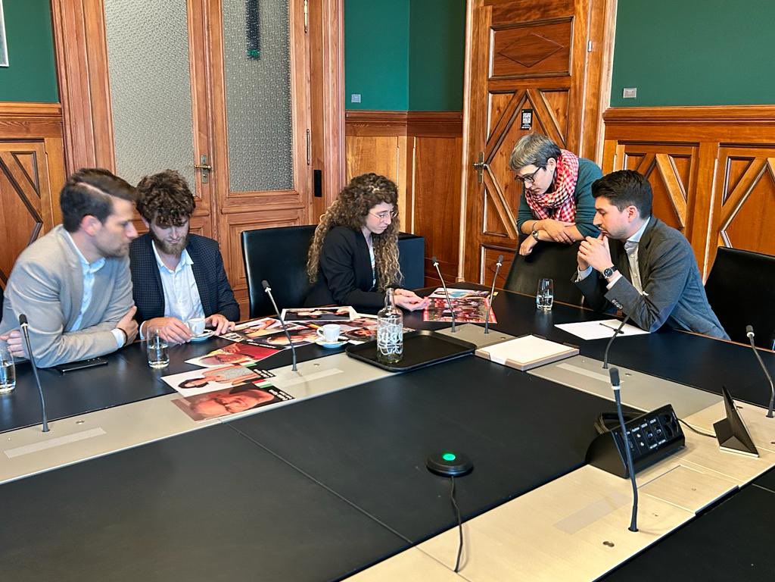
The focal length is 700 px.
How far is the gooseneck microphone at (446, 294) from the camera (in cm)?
238.7
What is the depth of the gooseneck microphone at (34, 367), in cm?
163.2
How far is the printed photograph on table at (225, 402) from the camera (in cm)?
163.0
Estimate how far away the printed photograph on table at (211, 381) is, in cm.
176.6
